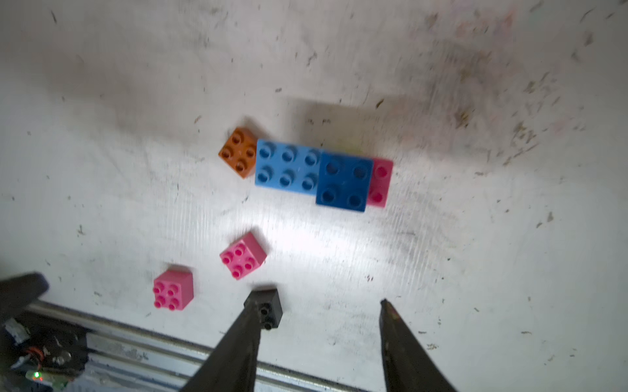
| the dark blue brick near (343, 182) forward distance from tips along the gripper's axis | 6.4cm |
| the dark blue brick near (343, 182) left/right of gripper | right |
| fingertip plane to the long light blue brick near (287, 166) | 8.4cm |
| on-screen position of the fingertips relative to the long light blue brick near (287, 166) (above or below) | below |
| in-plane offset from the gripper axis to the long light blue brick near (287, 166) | 2.4cm left / 3.3cm up |
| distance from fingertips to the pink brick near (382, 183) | 9.5cm |
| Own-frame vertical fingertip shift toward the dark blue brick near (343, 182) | up |
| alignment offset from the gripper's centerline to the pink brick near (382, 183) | 4.4cm right / 2.2cm up |
